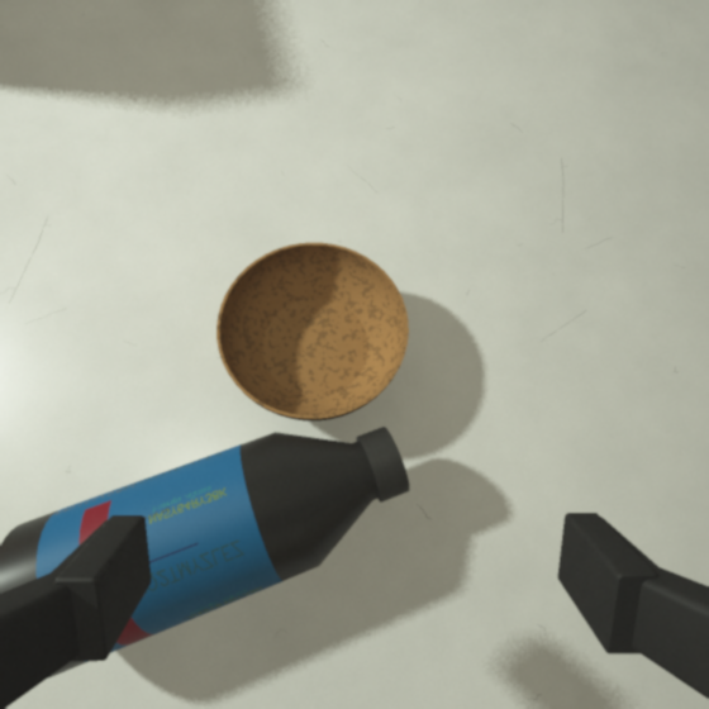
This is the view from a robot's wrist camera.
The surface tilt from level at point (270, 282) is 57°.
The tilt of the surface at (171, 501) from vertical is 64°.
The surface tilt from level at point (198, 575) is 31°.
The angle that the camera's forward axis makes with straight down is 20°.
